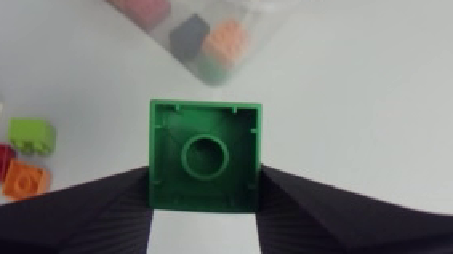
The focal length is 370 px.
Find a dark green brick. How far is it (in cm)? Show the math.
Pixel: (205, 157)
Edges: (149, 157), (260, 157)
Span in pixels = 260 - 149 = 111 px
Actual span ≈ 3.0 cm
Distance = focal length * actual span / span in pixels = 370 * 3.0 / 111 = 10.0 cm
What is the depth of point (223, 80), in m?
0.31
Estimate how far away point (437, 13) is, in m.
0.41
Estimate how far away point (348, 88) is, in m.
0.34
